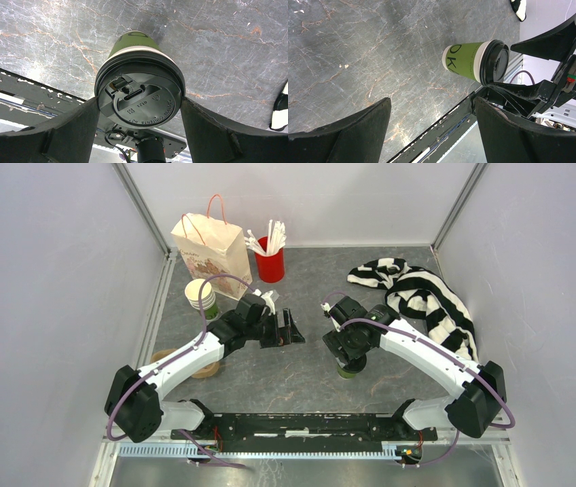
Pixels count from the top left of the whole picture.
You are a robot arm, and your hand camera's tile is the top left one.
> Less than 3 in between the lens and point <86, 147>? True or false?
false
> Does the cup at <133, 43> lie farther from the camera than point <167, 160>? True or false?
false
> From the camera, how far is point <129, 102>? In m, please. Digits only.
0.143
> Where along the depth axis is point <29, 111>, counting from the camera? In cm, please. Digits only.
29.5
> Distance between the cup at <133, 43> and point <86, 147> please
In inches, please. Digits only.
4.1
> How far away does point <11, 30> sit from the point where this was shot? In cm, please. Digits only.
21.7
